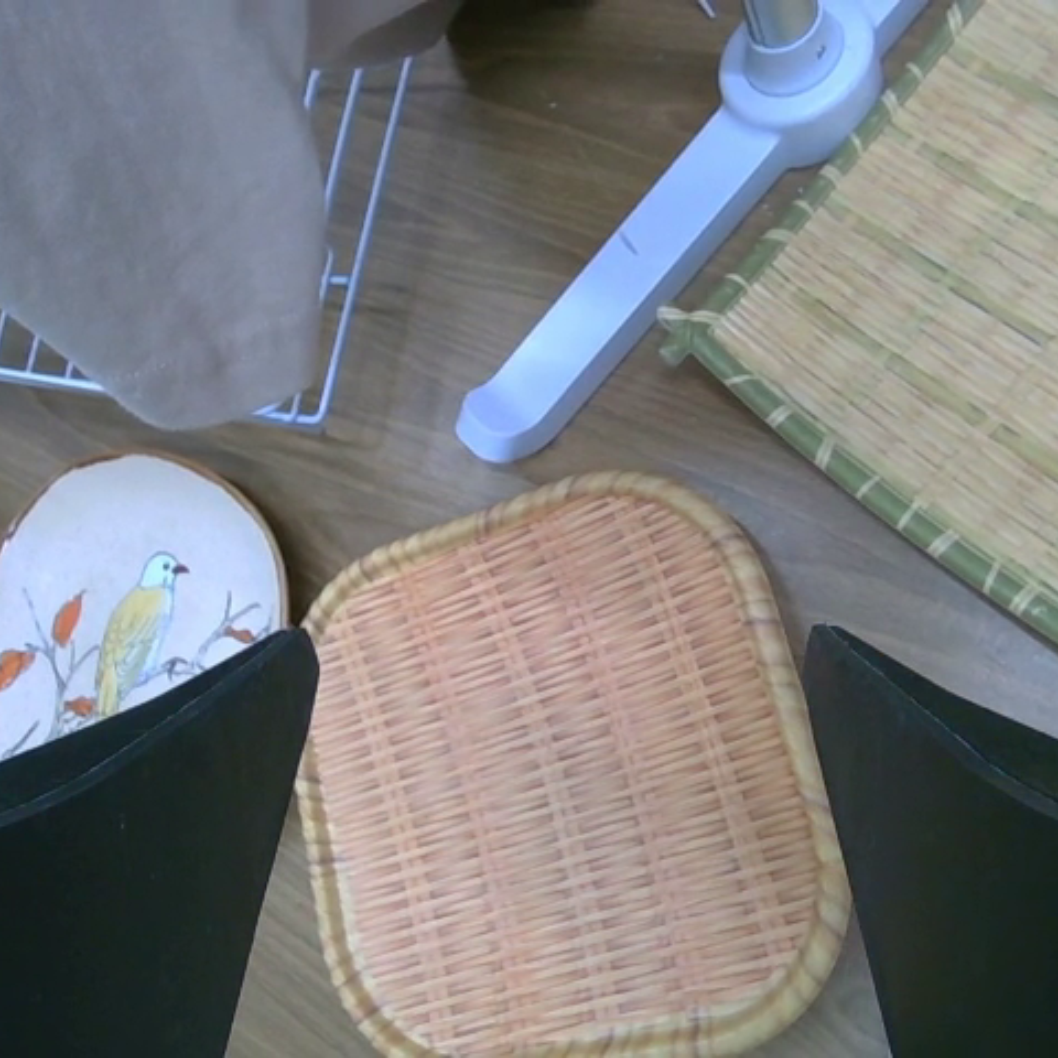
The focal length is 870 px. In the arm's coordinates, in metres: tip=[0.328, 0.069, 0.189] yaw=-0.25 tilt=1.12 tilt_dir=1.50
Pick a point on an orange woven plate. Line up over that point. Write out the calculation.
Orange woven plate: pixel (571, 843)
Where the gripper would land: (735, 681)
Offset right in the picture ≈ -0.064 m
Offset up in the picture ≈ -0.056 m
Picture right, in the arm's axes = (cos(yaw), sin(yaw)) = (cos(-0.25), sin(-0.25)) = (0.969, -0.247)
Picture up, in the arm's axes = (-sin(yaw), cos(yaw)) = (0.247, 0.969)
Move = offset right · picture right + offset up · picture up = -0.064 · (0.969, -0.247) + (-0.056) · (0.247, 0.969) = (-0.076, -0.038) m
Target = tip + move = (0.328, 0.069) + (-0.076, -0.038) = (0.252, 0.031) m
Length of the move = √((-0.076)² + (-0.038)²) = 0.085 m
Lined up to begin with (within 0.02 m)? 0.085 ≥ 0.02, so no
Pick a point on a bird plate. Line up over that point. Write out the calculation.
Bird plate: pixel (139, 571)
Where the gripper would land: (735, 681)
Offset right in the picture ≈ -0.281 m
Offset up in the picture ≈ 0.058 m
Picture right, in the arm's axes = (cos(yaw), sin(yaw)) = (cos(-0.25), sin(-0.25)) = (0.969, -0.247)
Picture up, in the arm's axes = (-sin(yaw), cos(yaw)) = (0.247, 0.969)
Move = offset right · picture right + offset up · picture up = -0.281 · (0.969, -0.247) + 0.058 · (0.247, 0.969) = (-0.258, 0.126) m
Target = tip + move = (0.328, 0.069) + (-0.258, 0.126) = (0.070, 0.195) m
Length of the move = √((-0.258)² + 0.126²) = 0.287 m
Lined up to begin with (within 0.02 m)? 0.287 ≥ 0.02, so no
